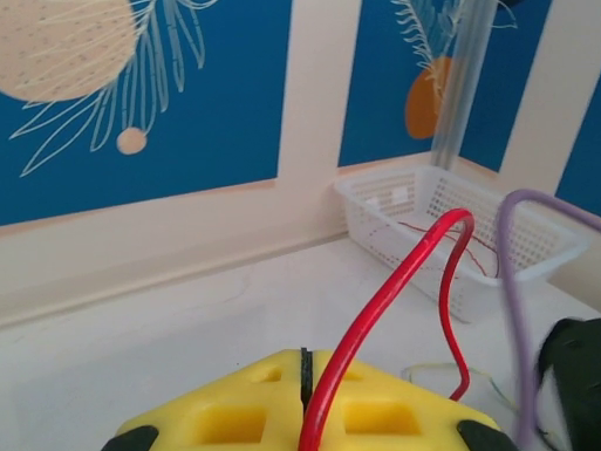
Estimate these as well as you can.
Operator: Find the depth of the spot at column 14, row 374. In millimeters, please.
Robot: 513 mm
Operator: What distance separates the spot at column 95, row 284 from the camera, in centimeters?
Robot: 64.3 cm
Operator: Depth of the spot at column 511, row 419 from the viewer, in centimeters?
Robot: 52.8 cm
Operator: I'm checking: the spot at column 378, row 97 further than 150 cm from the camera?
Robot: No
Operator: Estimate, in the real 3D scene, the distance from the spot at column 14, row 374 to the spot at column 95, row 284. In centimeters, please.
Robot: 15.7 cm
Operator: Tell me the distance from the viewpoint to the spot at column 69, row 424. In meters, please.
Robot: 0.467 m
